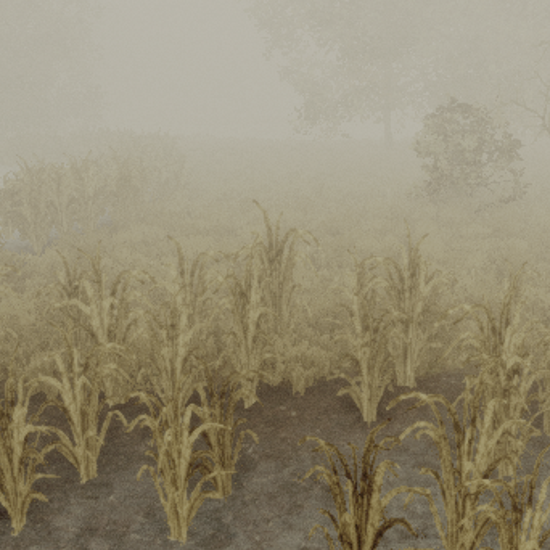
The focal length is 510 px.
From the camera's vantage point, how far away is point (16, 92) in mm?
28423

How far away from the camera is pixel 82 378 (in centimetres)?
448

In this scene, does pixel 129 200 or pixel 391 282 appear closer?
pixel 391 282

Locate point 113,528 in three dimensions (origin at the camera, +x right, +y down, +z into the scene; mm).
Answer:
(-1245, 1931, 4594)

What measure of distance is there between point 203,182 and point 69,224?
676cm

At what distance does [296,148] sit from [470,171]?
48.4 ft

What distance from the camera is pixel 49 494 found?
16.3 ft

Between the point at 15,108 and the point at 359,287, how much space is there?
2889cm

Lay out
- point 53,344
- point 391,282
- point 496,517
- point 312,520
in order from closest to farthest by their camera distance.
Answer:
point 496,517
point 312,520
point 391,282
point 53,344

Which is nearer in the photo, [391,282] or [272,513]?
[272,513]

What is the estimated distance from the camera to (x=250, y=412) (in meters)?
5.88

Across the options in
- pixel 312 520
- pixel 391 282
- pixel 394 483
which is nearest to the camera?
pixel 312 520

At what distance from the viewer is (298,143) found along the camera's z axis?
30.5 meters

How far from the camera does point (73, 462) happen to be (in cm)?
500

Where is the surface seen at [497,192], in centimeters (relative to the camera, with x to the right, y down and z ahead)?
(634, -240, 1392)

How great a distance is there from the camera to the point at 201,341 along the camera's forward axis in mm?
6536

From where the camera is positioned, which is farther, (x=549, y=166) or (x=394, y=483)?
(x=549, y=166)

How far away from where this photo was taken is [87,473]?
5088 mm

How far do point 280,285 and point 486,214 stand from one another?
26.0 ft

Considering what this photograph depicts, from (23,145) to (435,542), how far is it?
2890 cm

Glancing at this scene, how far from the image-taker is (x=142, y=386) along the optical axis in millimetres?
6297

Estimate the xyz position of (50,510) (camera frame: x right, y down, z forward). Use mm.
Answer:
(-1819, 1868, 4813)

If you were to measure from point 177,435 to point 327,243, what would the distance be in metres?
7.06
